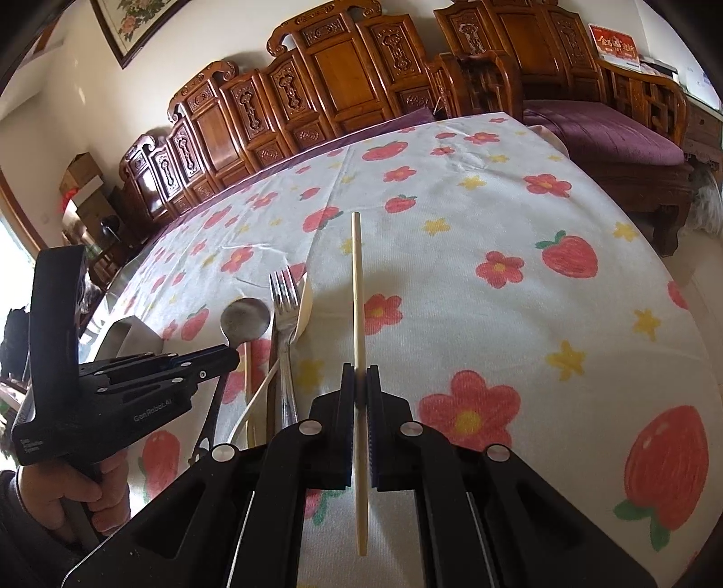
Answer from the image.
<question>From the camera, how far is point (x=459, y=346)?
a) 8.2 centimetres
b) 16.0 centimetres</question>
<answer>b</answer>
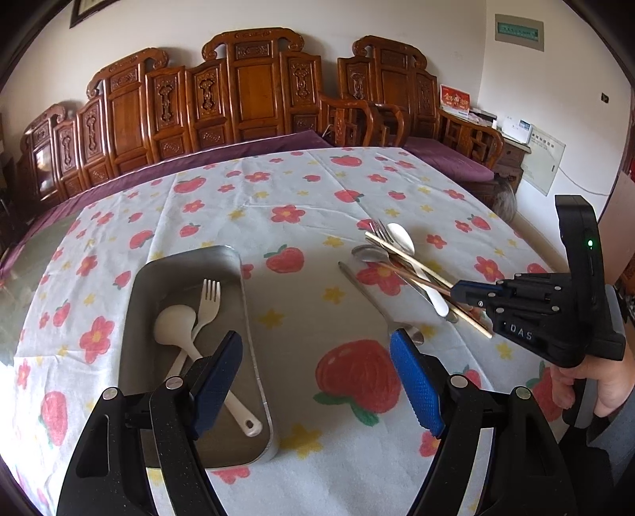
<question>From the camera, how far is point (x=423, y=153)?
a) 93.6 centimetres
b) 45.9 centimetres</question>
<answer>a</answer>
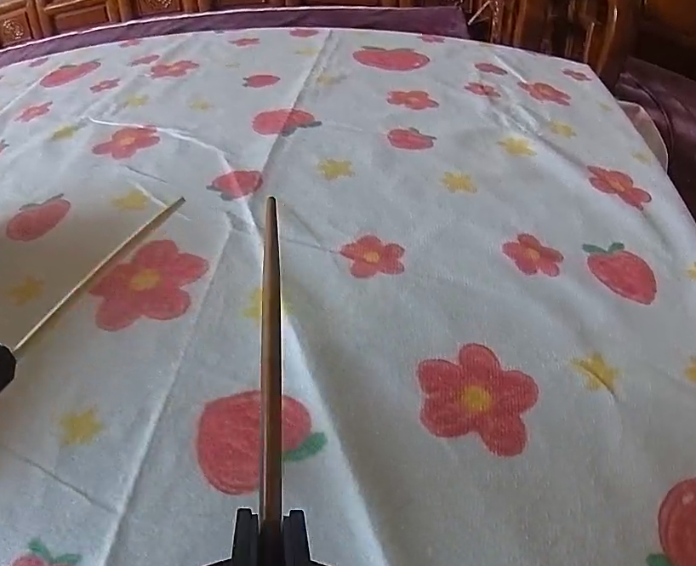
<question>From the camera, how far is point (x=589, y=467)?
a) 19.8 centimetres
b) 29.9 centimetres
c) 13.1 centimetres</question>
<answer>a</answer>
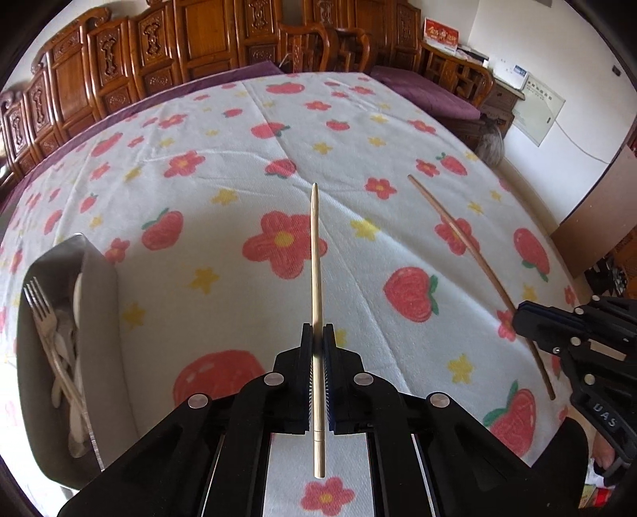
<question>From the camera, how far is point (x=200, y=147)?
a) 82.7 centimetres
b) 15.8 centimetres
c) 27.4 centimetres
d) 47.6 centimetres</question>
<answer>c</answer>
